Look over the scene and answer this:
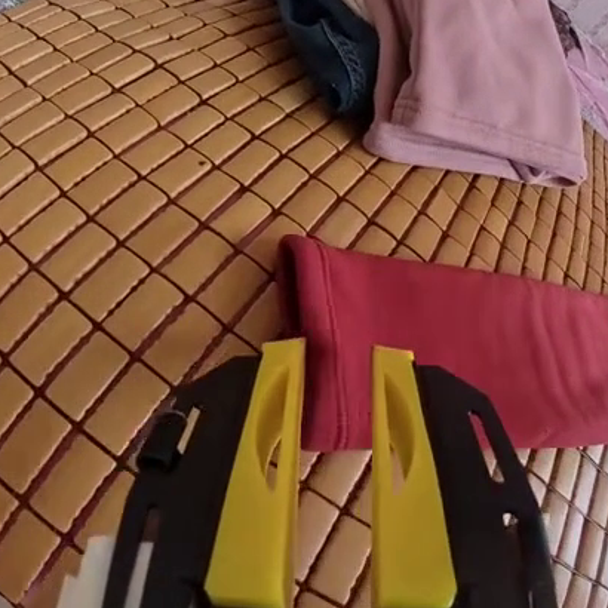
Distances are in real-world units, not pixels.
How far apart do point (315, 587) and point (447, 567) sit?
0.450 feet

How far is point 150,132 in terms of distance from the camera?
0.816 feet

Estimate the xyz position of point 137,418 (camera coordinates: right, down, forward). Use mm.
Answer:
(-75, 50, 175)

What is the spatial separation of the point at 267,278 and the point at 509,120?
240mm

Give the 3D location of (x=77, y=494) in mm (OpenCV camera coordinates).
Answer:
(-98, 78, 152)

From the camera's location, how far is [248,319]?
21.4 centimetres

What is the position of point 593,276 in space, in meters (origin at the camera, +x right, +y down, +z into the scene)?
(0.288, -0.033, 0.355)

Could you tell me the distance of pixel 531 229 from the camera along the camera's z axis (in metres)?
0.345

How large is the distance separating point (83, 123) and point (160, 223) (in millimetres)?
94

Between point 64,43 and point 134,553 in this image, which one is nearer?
point 134,553

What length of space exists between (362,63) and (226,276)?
0.623 feet

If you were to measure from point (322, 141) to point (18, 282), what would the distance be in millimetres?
218

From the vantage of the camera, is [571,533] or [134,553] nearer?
[134,553]

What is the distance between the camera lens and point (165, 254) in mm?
215

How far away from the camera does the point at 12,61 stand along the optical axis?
23.6cm

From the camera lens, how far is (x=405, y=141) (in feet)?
0.966

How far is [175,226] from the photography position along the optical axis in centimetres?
22.4

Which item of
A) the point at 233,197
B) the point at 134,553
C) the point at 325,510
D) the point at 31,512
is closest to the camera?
the point at 134,553

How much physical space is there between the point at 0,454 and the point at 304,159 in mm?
246

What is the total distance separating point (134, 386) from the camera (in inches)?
7.12

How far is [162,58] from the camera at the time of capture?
0.921 feet

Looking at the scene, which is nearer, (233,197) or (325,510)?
(325,510)

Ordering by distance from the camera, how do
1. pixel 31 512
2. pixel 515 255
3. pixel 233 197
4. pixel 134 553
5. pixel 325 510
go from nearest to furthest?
pixel 134 553, pixel 31 512, pixel 325 510, pixel 233 197, pixel 515 255
